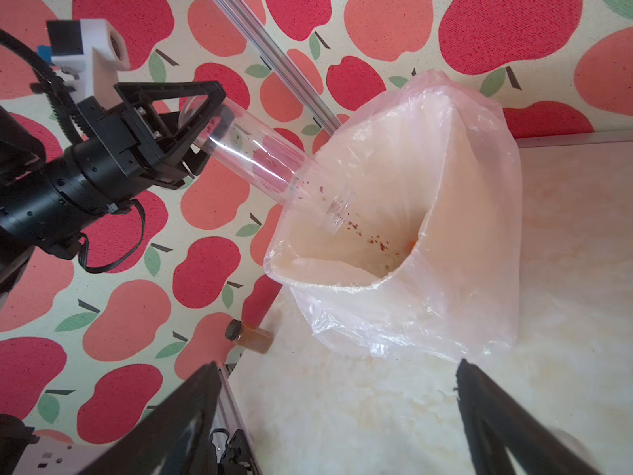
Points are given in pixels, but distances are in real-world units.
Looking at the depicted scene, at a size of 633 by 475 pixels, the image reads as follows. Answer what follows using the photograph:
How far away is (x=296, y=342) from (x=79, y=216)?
1.597ft

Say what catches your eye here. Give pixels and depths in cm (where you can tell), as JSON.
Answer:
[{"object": "clear jar", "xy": [258, 164]}, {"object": "lined bin", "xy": [324, 280], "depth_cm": 23.4}]

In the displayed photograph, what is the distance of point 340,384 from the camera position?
483 mm

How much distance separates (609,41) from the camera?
308mm

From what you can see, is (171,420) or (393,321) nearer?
(171,420)

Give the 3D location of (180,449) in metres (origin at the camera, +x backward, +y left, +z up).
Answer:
(-0.085, 0.040, -0.059)

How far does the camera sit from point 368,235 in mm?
396

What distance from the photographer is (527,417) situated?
0.222ft

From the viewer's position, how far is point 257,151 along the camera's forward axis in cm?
25.3

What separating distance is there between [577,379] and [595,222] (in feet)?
0.61

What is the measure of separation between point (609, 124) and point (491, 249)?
0.40 m

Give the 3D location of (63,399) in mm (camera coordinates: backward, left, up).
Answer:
(-635, 548, -329)

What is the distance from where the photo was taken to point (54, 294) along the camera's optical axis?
58.9 centimetres

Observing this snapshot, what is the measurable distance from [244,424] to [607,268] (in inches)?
27.29

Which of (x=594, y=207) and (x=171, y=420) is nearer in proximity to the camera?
(x=171, y=420)

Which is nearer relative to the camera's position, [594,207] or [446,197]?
[446,197]

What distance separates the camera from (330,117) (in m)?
0.78

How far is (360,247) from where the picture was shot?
1.285ft
